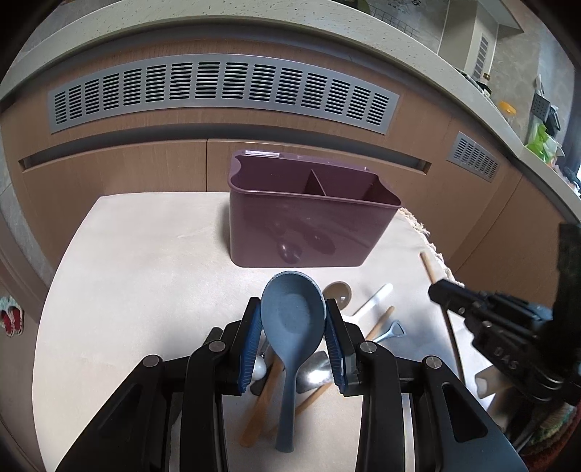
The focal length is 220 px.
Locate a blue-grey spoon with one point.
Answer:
(292, 320)

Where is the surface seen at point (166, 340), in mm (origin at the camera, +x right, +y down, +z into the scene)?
(-116, 88, 171)

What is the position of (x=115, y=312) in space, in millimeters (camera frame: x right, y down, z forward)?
(-182, 69, 170)

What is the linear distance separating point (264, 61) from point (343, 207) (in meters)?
0.222

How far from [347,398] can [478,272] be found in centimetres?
78.4

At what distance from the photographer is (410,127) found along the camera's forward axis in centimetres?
32.3

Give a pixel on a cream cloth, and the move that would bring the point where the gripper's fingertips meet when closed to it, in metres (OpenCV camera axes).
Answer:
(145, 254), offset (-0.177, -0.024, 0.099)

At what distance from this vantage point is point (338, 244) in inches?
9.84

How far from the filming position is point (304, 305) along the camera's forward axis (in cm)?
10.4

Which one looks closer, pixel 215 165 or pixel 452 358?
pixel 452 358

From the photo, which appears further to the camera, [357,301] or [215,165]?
[215,165]

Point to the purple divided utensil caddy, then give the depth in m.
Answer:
(309, 214), 0.210 m

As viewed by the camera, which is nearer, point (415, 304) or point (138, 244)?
point (138, 244)

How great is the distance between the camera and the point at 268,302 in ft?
0.352

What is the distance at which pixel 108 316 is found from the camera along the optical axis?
0.538 ft

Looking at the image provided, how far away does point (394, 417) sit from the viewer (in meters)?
0.040

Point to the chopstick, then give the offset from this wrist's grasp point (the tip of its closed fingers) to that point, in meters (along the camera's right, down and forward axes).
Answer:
[429,267], offset (0.228, 0.001, 0.188)

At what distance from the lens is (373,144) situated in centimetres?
34.6

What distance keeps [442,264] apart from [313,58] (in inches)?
15.37

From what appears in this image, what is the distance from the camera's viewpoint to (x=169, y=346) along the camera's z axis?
16.8cm

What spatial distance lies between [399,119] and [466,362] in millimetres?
395
